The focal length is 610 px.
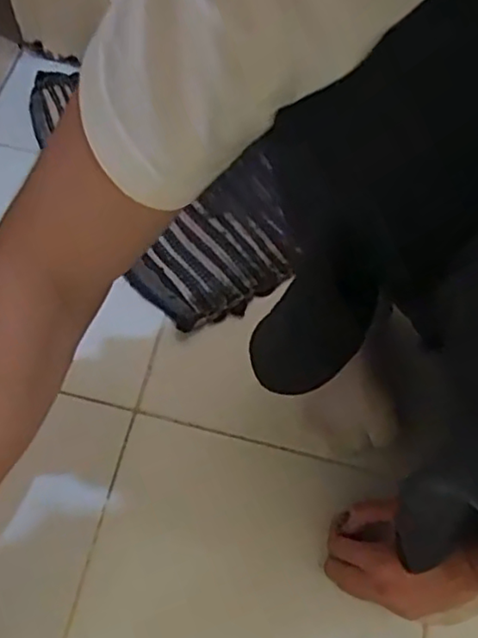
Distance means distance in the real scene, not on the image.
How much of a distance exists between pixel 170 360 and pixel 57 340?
29.6cm

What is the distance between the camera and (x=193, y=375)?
627mm

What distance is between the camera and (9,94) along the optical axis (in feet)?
2.543

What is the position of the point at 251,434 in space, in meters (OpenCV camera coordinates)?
(0.008, 0.121, 0.613)

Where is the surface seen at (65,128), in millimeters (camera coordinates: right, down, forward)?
(-84, -87, 290)

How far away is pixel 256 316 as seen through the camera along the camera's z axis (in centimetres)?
67.0

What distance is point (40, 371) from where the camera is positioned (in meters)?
0.335

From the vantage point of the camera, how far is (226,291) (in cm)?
67.2

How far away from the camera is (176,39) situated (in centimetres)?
22.4

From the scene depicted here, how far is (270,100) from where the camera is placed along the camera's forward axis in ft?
0.755

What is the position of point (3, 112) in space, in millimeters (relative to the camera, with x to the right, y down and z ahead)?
(-302, -253, 767)

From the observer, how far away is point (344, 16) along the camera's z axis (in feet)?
0.654

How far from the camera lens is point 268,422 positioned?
24.38 inches
